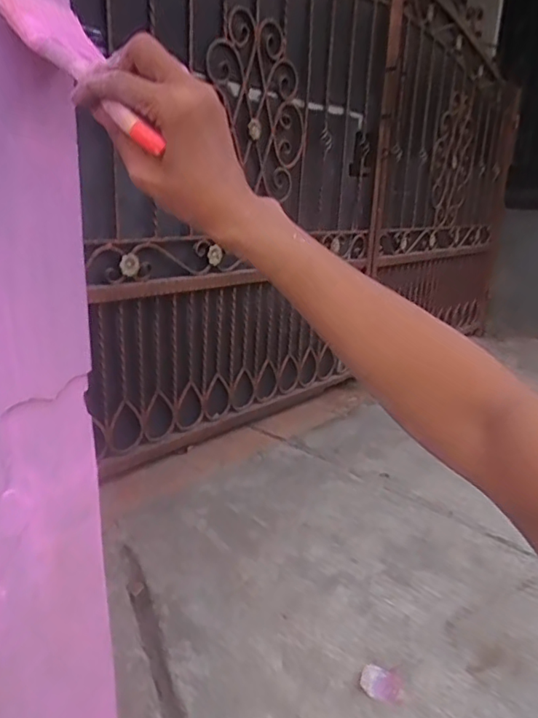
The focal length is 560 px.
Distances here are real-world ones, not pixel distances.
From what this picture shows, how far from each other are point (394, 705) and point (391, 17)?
86.41 inches

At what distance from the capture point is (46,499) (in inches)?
20.54

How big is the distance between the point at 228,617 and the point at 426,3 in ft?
7.394

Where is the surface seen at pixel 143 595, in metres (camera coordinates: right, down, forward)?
(-0.271, 0.507, 1.171)

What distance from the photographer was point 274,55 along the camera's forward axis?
5.154ft

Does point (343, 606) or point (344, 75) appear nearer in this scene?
point (343, 606)

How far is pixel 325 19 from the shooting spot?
1.795 meters

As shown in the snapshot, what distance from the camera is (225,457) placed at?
1741mm

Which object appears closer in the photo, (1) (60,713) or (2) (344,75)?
(1) (60,713)

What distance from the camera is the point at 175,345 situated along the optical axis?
1.613 meters

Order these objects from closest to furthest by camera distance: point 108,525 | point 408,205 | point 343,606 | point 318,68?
1. point 343,606
2. point 108,525
3. point 318,68
4. point 408,205

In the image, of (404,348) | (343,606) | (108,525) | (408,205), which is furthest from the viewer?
(408,205)

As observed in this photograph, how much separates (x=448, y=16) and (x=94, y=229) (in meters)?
1.908

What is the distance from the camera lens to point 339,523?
1.442 meters

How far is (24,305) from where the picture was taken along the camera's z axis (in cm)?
46.3

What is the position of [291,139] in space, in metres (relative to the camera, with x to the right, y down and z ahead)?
(0.069, -0.681, 1.775)

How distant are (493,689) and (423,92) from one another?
2252 mm

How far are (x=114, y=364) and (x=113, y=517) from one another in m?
0.392

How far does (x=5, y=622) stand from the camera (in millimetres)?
512

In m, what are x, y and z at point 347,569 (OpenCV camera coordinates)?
(0.180, 0.482, 1.258)

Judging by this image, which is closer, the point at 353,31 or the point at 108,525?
the point at 108,525

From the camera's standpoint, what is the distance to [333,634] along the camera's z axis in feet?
3.497

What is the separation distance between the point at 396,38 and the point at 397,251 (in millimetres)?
840
